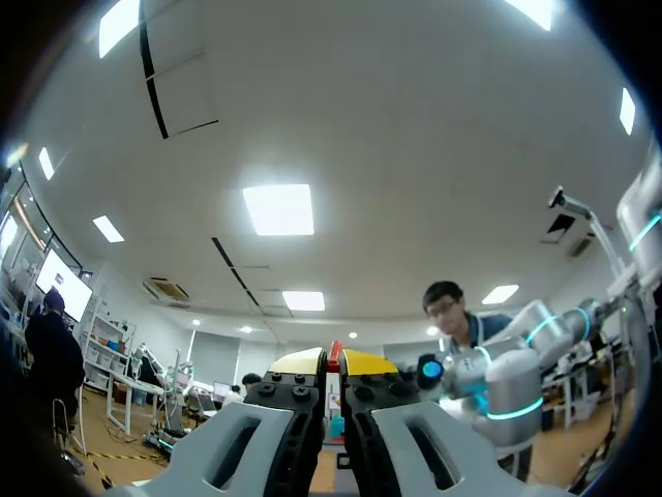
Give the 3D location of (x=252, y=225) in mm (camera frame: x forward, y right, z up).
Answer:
(2082, -834, 310)

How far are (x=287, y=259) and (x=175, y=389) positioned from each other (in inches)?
90.42

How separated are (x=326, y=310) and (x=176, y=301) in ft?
10.368

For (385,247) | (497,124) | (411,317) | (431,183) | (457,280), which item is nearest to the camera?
(497,124)

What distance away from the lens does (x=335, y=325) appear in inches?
154.35

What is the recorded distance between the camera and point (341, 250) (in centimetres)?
238.6

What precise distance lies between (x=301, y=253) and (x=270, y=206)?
72.8 centimetres

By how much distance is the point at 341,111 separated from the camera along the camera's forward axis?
1.221 m

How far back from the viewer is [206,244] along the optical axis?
2.295 meters

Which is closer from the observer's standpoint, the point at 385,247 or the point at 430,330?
the point at 385,247

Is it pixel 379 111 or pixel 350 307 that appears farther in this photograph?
pixel 350 307

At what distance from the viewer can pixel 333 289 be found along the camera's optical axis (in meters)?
3.057

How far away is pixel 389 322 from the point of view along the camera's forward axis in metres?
3.863

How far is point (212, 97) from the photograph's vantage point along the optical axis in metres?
1.044

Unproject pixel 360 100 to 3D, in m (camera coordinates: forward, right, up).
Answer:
(1.151, 0.158, 1.000)

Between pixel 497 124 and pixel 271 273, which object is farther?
pixel 271 273

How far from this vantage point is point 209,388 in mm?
4111

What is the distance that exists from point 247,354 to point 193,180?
458.7 centimetres

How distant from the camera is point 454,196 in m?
1.741

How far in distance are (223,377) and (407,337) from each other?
4.602 m

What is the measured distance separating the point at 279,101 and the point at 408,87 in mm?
839

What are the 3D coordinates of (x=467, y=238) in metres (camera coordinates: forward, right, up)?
(2.187, 1.500, 0.199)

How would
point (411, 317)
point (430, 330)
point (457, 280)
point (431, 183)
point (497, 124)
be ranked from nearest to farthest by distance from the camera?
point (497, 124) → point (431, 183) → point (457, 280) → point (411, 317) → point (430, 330)
